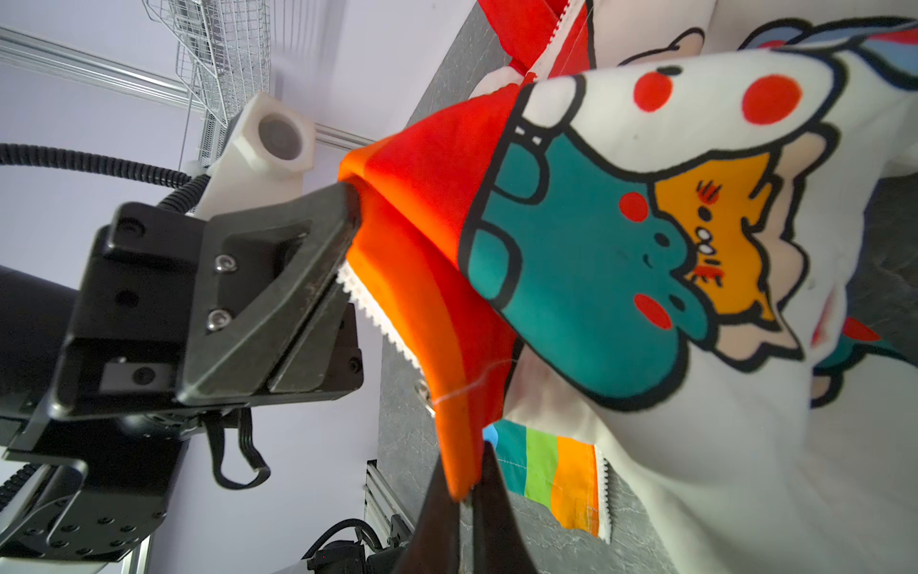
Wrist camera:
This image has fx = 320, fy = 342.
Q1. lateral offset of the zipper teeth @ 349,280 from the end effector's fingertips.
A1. left: 34 millimeters

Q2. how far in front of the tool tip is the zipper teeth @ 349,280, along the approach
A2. 27 millimeters

